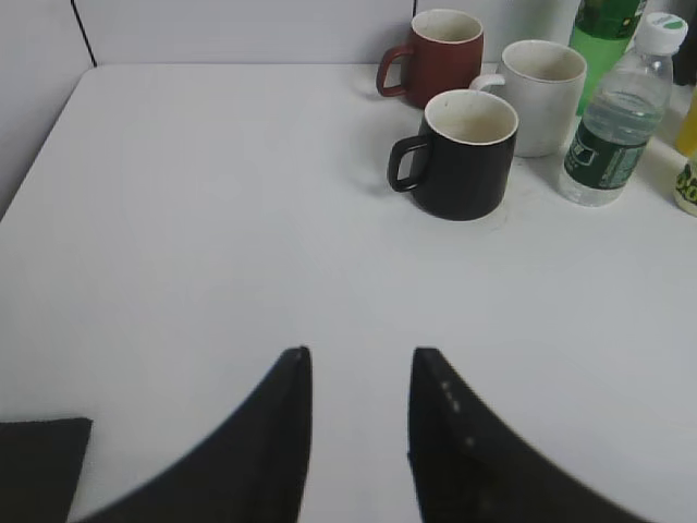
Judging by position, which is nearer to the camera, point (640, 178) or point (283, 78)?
point (640, 178)

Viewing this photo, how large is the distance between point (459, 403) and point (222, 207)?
42.9 cm

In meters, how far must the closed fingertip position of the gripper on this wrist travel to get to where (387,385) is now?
0.265

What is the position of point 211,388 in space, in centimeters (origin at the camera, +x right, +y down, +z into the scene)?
(-9.4, 10.0, 37.0)

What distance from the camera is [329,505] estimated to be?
0.321 metres

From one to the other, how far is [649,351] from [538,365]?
86 millimetres

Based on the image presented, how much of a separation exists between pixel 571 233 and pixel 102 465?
1.336 feet

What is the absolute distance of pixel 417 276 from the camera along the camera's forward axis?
0.443 meters

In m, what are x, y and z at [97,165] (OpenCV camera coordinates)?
(-0.247, -0.077, 0.531)

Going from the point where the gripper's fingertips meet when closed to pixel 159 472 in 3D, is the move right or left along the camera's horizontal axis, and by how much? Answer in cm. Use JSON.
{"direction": "left", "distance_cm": 11.8}

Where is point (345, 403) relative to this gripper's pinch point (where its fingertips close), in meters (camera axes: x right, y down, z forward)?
(-0.004, 0.077, 0.245)

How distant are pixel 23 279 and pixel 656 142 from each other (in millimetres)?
621

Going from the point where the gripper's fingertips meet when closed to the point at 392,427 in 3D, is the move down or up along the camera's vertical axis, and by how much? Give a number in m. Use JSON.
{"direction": "down", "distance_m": 0.090}

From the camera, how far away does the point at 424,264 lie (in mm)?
453

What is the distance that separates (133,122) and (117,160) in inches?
2.60

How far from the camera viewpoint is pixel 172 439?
345mm

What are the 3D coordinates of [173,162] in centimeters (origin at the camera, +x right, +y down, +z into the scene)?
(-17.4, -8.0, 53.6)

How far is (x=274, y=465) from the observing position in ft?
0.243

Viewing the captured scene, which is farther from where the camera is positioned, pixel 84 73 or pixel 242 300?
pixel 84 73

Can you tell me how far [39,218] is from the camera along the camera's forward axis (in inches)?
18.82

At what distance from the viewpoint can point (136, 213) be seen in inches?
19.11

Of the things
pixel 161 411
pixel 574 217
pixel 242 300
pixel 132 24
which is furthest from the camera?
pixel 132 24

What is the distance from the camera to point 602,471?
0.339m

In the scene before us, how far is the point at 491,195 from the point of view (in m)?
0.475

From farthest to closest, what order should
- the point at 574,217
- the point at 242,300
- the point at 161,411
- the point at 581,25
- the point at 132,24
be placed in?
1. the point at 132,24
2. the point at 581,25
3. the point at 574,217
4. the point at 242,300
5. the point at 161,411

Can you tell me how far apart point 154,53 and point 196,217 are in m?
0.291

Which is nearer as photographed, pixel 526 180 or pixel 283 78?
pixel 526 180
